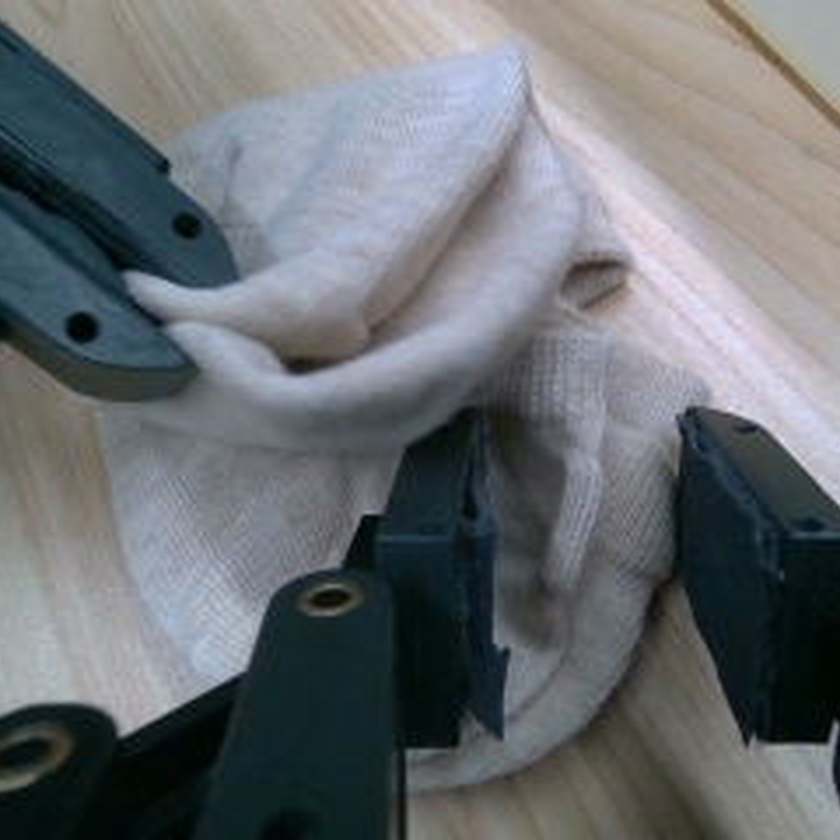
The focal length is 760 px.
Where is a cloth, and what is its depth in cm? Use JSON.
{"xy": [400, 201], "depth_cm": 8.9}
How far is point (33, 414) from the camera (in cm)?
12.9
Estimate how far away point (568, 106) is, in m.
0.154
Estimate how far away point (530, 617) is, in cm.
9.0
